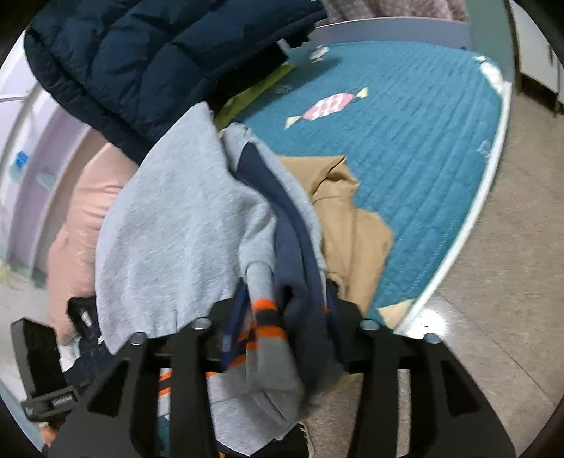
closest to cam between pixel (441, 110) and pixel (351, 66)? pixel (441, 110)
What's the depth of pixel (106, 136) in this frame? about 29.2 cm
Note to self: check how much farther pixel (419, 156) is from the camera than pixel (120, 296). about 4.3 cm
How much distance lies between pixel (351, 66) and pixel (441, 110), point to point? about 27.4 cm
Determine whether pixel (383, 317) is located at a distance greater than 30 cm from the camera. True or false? false
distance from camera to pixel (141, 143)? about 33.7 cm
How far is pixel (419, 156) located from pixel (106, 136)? about 52.1 cm
